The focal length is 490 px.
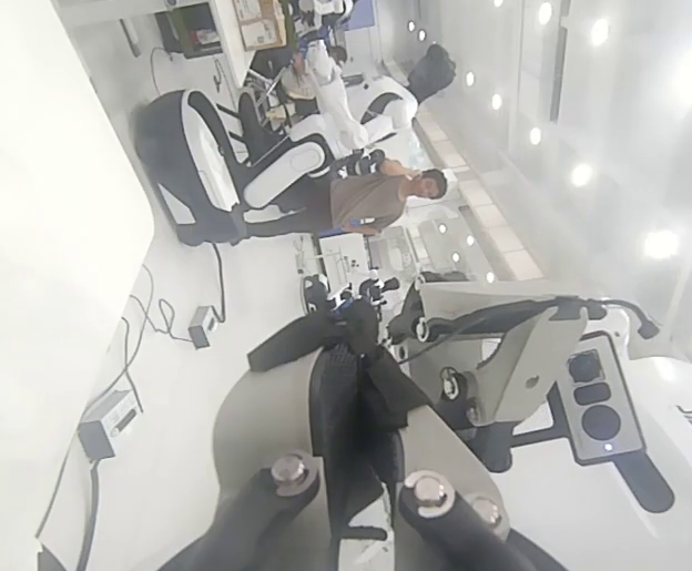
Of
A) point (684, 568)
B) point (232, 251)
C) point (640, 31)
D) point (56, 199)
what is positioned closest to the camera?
point (684, 568)

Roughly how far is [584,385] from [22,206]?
503 mm

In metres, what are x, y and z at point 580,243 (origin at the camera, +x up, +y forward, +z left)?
(0.372, 5.059, -2.410)

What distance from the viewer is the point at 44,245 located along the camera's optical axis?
509mm

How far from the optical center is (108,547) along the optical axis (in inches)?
57.77

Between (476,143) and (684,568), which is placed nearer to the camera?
(684,568)

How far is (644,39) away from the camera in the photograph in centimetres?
409.3

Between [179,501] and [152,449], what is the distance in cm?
26.9

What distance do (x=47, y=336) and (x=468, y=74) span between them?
6.62 metres

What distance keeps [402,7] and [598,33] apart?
2.58 m

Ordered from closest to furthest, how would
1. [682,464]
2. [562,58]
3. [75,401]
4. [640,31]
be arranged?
[682,464]
[75,401]
[640,31]
[562,58]

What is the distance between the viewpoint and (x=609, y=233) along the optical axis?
4662 millimetres

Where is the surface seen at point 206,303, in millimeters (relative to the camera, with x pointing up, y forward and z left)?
(-140, 2913, 793)

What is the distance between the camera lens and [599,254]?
4.79 meters

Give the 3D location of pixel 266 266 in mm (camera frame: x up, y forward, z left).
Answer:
(102, 4251, 650)

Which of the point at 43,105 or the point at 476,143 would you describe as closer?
the point at 43,105

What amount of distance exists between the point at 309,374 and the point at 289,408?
0.034 feet

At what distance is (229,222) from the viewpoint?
8.604 ft

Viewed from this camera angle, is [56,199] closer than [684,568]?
No

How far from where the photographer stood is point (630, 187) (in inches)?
171.49

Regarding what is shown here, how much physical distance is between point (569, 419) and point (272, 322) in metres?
3.85

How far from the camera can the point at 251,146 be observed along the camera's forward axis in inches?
116.49

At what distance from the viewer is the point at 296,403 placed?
11.2 cm
